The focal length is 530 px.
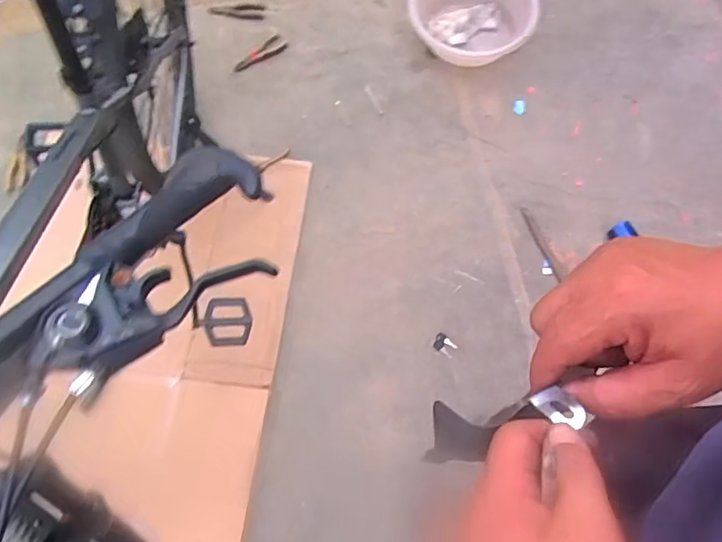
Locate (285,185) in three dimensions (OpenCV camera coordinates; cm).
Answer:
(-18.5, -21.2, 130.6)

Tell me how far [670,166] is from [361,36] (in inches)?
34.41

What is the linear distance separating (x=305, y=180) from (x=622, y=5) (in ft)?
3.303

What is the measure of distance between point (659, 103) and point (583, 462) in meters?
1.424

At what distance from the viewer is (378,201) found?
4.352 feet

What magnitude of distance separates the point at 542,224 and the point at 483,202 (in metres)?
0.149

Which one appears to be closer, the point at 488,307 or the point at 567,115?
the point at 488,307

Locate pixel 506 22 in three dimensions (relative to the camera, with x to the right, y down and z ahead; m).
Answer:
(0.400, -0.682, 1.450)

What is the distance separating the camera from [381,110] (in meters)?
1.382

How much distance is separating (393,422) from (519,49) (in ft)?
3.202

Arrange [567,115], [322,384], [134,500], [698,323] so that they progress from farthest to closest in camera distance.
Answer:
[567,115] → [322,384] → [134,500] → [698,323]

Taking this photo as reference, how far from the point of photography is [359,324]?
4.008ft

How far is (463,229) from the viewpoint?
1295mm

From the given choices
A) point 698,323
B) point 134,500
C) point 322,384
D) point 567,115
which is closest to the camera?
point 698,323

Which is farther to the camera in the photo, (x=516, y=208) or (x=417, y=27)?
(x=417, y=27)

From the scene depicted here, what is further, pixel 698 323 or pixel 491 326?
pixel 491 326

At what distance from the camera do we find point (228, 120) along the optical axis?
1366 millimetres

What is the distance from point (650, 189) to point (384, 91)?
2.351 ft

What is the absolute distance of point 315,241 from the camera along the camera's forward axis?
1.261 meters

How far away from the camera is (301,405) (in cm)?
117.4

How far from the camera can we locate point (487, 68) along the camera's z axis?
1.389 meters

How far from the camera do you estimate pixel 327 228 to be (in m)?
1.281

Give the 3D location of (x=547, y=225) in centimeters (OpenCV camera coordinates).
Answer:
(45.1, -11.0, 128.0)
